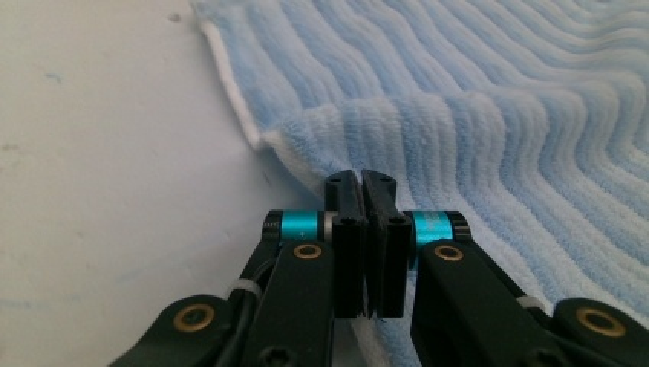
What is the depth value of the towel at (459, 115)?
In this image, the depth of the towel at (459, 115) is roughly 12.8 centimeters.
what depth is point (22, 127) at
In camera coordinates, point (22, 127) has a depth of 11.7 centimeters.
What is the distance between the camera and point (184, 141)?
Looking through the camera, point (184, 141) is about 12.3 centimeters away.
Let me know the depth of point (453, 165).
In this image, the depth of point (453, 165) is roughly 12.3 centimeters.
Give me the range from the camera to point (553, 61).
Measured from the camera, point (553, 61) is 18.8 centimeters away.
Give me the depth of point (69, 138).
The z-distance from the camera to point (69, 138) is 11.7 centimeters.
